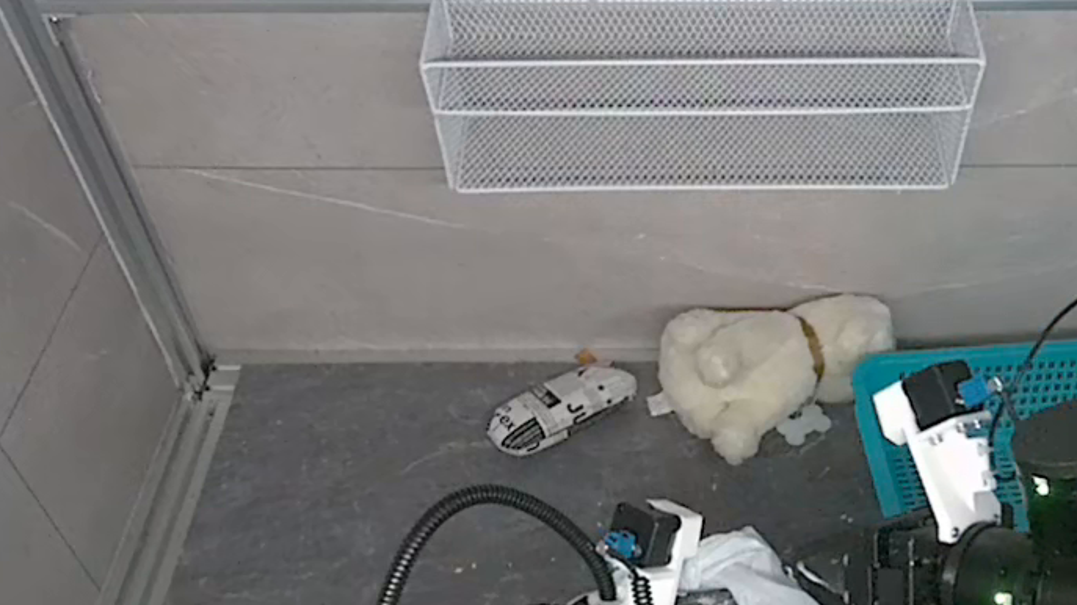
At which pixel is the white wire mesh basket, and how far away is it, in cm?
(751, 104), 95.7 cm
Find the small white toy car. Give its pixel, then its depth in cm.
(536, 417), 113.0 cm
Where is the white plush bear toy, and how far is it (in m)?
(731, 376), 1.065 m
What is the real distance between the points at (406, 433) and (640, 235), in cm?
31.3
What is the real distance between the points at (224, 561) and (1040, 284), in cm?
86.0
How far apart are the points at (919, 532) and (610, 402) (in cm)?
61.5
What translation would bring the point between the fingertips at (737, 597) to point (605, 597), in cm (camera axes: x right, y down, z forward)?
-7.9, -1.5, -11.7
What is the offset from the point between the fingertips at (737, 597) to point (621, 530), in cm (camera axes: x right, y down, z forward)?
-7.0, -5.2, -11.8
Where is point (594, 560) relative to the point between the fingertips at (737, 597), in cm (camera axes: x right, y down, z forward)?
-8.4, -3.6, -12.7
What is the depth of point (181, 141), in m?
1.074
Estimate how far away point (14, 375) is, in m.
0.966
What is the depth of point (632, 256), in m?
1.179
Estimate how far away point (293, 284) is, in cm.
120.4
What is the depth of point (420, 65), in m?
0.864
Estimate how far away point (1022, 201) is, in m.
1.119
